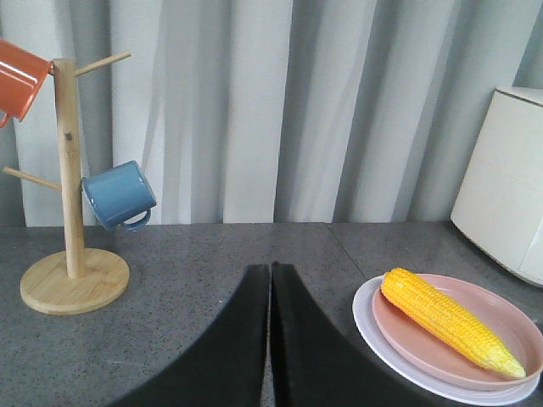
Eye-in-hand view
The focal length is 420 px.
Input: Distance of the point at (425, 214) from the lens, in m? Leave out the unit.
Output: 0.907
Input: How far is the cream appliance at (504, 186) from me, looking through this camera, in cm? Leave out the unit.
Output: 73.8
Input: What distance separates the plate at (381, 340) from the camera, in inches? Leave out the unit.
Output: 19.2
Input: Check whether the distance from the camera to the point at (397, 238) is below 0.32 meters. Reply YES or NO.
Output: NO.
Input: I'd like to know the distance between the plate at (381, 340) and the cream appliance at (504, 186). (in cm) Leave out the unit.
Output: 41.8
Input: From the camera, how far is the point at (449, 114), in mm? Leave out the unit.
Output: 808
